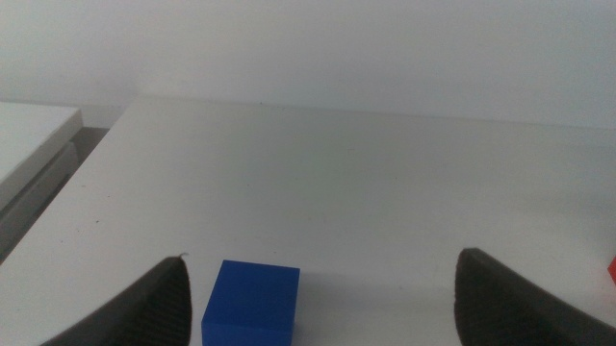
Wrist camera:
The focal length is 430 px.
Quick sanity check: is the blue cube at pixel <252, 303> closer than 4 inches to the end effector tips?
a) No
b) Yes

a) No

